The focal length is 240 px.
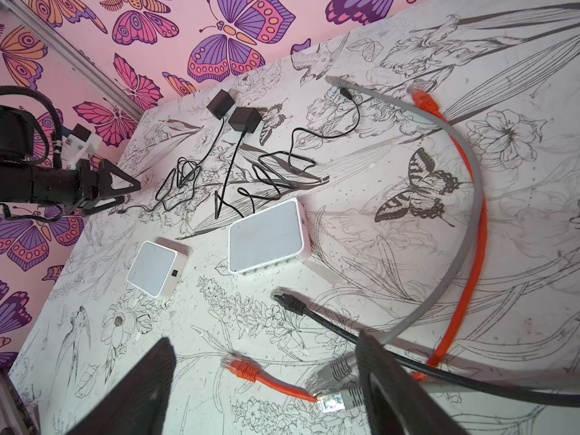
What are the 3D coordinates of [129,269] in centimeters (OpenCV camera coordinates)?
(-29.9, 9.1, 42.9)

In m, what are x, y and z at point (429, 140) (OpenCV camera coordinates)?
(0.149, -0.079, 0.284)

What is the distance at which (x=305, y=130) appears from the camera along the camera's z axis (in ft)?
1.144

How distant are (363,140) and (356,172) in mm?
44

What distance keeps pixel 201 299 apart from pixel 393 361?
297 mm

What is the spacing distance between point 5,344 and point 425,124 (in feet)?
3.096

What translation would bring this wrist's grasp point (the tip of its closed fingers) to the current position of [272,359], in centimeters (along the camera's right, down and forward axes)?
(-0.8, 9.0, 16.3)

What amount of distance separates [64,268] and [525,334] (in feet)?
2.631

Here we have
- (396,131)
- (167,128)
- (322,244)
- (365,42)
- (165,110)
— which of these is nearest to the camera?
(322,244)

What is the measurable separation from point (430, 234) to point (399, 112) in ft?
0.500

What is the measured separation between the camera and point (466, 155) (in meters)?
0.252

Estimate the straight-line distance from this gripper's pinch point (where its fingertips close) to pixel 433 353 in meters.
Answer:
0.175

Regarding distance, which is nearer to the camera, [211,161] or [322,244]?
[322,244]

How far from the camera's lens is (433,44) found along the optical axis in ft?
1.094

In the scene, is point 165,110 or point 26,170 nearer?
point 26,170

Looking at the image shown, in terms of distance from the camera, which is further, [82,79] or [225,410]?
[82,79]

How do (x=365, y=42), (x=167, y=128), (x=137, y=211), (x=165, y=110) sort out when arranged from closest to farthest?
1. (x=365, y=42)
2. (x=137, y=211)
3. (x=167, y=128)
4. (x=165, y=110)

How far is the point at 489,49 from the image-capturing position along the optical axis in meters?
0.297

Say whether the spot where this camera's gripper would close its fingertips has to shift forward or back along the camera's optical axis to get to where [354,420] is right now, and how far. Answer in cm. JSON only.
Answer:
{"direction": "forward", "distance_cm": 11.6}

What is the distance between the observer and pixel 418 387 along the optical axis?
7.4 centimetres

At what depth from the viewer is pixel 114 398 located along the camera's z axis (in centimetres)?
6.2

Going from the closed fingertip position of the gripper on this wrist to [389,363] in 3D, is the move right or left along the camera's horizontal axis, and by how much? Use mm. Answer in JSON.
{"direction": "right", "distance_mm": 42}

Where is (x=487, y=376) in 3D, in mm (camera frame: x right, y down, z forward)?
(138, 105, 193)

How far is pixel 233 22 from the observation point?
18.12 inches

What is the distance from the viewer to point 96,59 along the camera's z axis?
61.1 centimetres

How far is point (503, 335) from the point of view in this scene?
0.651 ft

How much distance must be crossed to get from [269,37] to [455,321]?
512 millimetres
